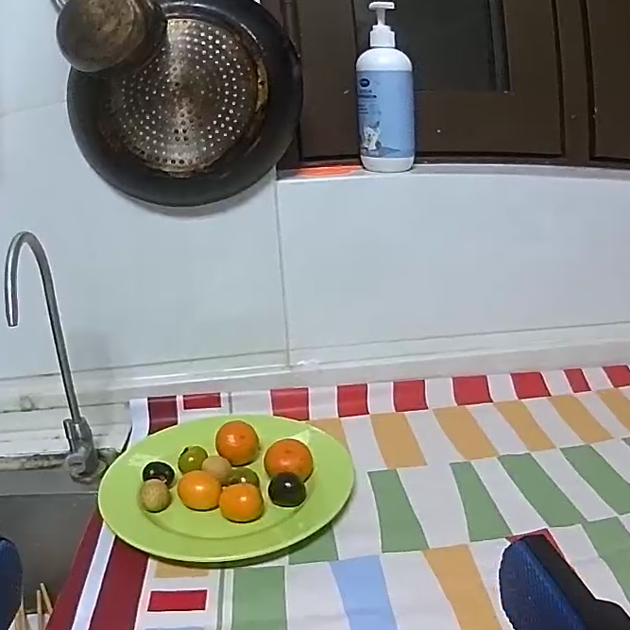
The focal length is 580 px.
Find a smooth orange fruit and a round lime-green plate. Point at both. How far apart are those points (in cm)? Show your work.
Smooth orange fruit: at (238, 501), depth ≈ 44.4 cm
Round lime-green plate: at (180, 535), depth ≈ 43.9 cm
Gap across the image ≈ 5.3 cm
Depth gap = 44.4 − 43.9 = 0.5 cm
Straight-line distance = √(gap across the image² + depth gap²) = √(5.3² + 0.5²) = 5.3 cm
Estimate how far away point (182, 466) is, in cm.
51.1
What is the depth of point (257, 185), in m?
0.566
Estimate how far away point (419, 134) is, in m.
0.612
